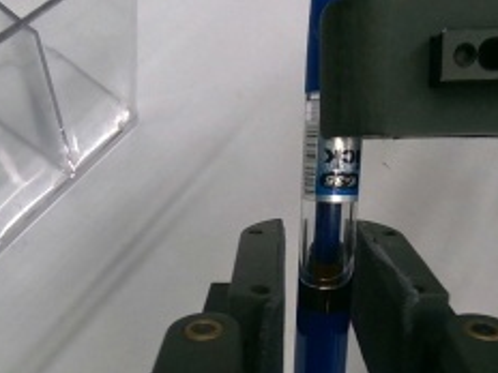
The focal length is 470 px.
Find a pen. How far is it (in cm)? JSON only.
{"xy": [329, 153], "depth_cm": 8.4}
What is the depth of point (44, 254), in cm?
18.0
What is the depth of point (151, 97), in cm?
21.6
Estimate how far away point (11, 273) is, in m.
0.175
